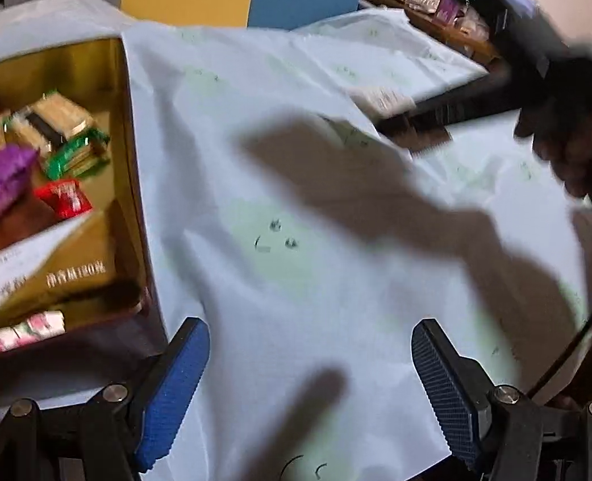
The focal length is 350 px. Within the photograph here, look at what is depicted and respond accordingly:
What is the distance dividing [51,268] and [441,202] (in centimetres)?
27.5

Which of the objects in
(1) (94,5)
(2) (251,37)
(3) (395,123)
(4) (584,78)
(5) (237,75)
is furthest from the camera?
(1) (94,5)

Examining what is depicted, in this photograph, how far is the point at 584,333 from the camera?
0.219 meters

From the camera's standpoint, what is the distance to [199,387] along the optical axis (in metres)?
0.144

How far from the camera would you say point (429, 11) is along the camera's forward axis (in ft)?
3.416

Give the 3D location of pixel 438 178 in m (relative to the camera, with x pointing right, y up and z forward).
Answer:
(0.131, 0.056, 0.299)

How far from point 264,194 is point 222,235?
1.80 inches

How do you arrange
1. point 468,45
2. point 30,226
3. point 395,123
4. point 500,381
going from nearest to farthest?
point 30,226 < point 500,381 < point 395,123 < point 468,45

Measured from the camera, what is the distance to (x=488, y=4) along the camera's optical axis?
125 mm

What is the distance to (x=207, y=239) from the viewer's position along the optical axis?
19.4cm

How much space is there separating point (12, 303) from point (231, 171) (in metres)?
0.163

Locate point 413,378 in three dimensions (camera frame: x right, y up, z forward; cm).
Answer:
(6.1, -7.4, 16.8)

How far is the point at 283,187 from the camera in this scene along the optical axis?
238 millimetres

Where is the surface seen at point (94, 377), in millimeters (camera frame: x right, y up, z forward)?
(-82, -56, 118)

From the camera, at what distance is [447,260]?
0.230 metres

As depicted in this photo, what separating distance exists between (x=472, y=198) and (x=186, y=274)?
0.255 m

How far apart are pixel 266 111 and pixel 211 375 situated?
0.775 ft

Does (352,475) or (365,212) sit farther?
(365,212)

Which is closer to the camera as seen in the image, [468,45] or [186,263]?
[186,263]

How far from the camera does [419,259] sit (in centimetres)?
22.4

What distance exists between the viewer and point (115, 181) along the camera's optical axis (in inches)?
8.22

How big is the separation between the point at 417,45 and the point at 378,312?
84.4 centimetres

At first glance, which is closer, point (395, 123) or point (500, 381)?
point (500, 381)
